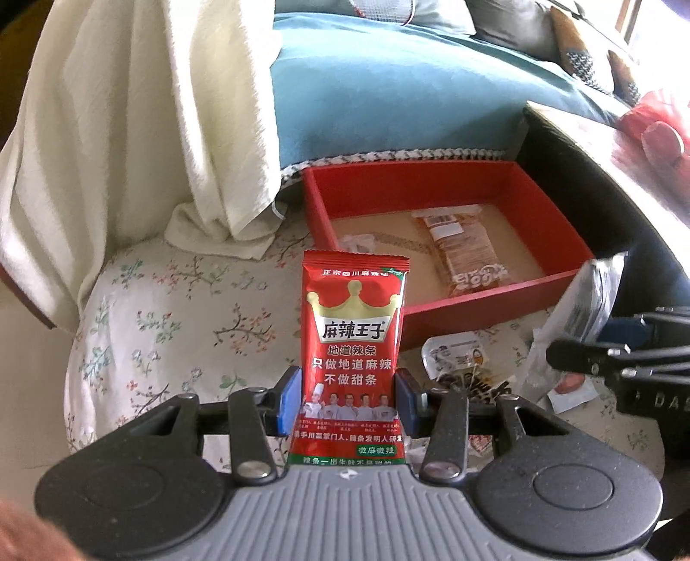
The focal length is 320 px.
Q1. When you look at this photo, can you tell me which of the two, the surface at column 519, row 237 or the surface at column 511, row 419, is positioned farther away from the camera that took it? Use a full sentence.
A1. Between the surface at column 519, row 237 and the surface at column 511, row 419, the object deeper in the scene is the surface at column 519, row 237.

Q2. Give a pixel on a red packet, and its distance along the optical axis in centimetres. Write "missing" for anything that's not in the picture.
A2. column 354, row 344, 15.0 centimetres

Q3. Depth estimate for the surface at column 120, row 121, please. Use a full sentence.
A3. Relative to the camera, the surface at column 120, row 121 sits at a depth of 19.4 centimetres.

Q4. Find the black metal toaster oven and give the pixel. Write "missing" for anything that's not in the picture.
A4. missing

